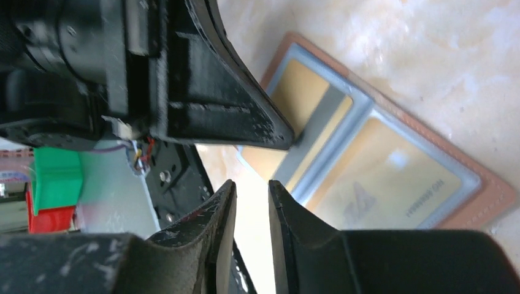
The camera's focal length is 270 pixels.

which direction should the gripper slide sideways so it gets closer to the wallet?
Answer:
right
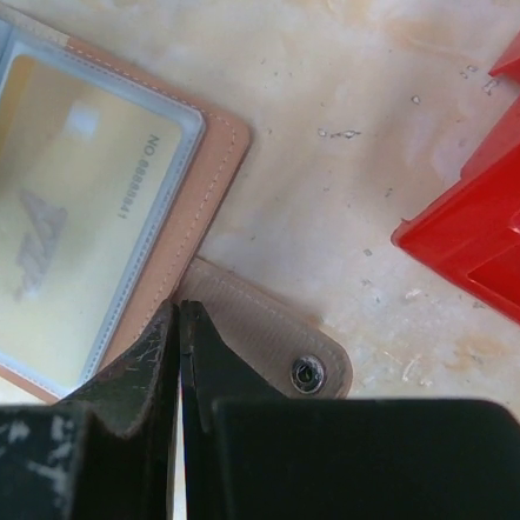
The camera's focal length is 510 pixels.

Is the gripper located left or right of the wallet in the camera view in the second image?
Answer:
right
